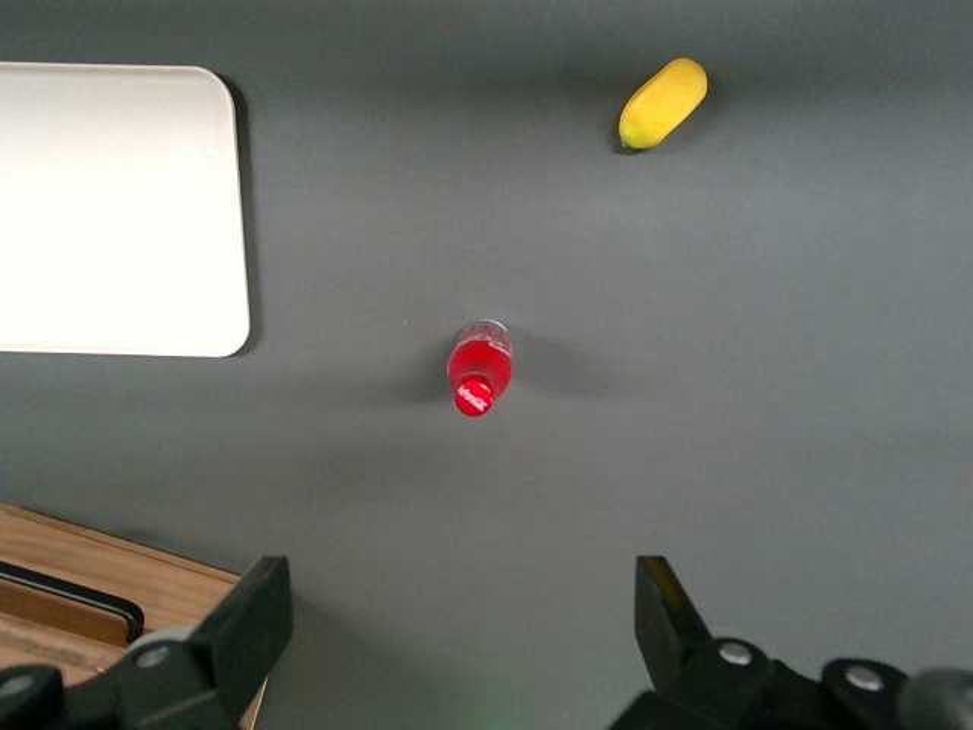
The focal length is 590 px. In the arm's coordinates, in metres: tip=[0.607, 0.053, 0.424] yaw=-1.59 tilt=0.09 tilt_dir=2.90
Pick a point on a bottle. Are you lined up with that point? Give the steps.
Bottle: at (481, 361)
Going straight down, the gripper lands at: (490, 346)
Offset right in the image: about -0.007 m
Offset up in the image: about -0.006 m
Image right, in the arm's axes = (cos(yaw), sin(yaw)) = (cos(-1.59), sin(-1.59)) = (-0.019, -1.000)
Image up, in the arm's axes = (-sin(yaw), cos(yaw)) = (1.000, -0.019)
Move = offset right * image right + offset up * image up = -0.007 * (-0.019, -1.000) + (-0.006) * (1.000, -0.019) = (-0.006, 0.007) m
New position = tip + move = (0.607, 0.053) + (-0.006, 0.007) = (0.601, 0.060) m
Distance to move = sqrt((-0.006)^2 + 0.007^2) = 0.009 m
Lined up (within 0.02 m)? 0.009 < 0.02, so yes
